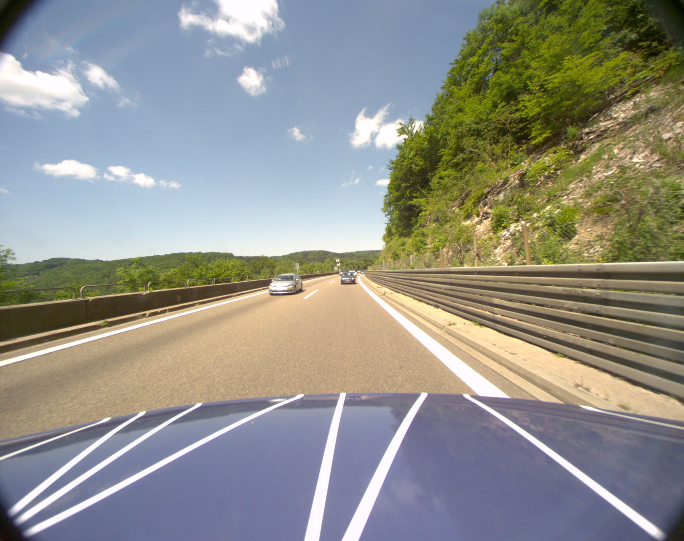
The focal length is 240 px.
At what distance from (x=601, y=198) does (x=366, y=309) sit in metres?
7.77

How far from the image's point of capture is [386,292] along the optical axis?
1540 cm

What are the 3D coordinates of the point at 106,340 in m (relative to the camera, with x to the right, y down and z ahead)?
(-6.31, 1.78, 6.41)

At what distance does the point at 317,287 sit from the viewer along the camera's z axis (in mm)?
23596

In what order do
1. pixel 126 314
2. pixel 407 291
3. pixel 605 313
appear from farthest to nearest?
pixel 407 291 → pixel 126 314 → pixel 605 313

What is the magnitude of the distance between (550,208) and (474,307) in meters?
4.59

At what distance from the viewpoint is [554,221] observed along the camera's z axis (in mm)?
6950

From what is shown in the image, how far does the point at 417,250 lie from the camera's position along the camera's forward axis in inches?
789

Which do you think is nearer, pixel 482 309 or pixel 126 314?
pixel 482 309

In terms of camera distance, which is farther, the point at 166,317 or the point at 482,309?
the point at 166,317

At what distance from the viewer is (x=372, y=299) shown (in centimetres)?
1339

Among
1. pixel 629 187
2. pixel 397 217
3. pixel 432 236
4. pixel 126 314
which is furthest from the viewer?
pixel 397 217

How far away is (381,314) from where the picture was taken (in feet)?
28.5

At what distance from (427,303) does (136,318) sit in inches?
413

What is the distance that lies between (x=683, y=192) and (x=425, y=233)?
18.3 meters

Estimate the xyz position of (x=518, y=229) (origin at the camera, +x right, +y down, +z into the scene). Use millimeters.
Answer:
(6410, -1599, 8800)

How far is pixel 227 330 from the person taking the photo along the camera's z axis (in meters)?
7.18

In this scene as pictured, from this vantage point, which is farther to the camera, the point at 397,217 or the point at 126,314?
the point at 397,217

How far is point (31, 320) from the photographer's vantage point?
6.00m

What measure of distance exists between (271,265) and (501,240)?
4797 cm

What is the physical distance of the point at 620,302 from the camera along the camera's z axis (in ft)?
8.80

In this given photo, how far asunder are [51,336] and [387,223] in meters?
62.3

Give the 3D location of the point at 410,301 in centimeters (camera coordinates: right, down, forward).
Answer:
(310, 129, 1115)
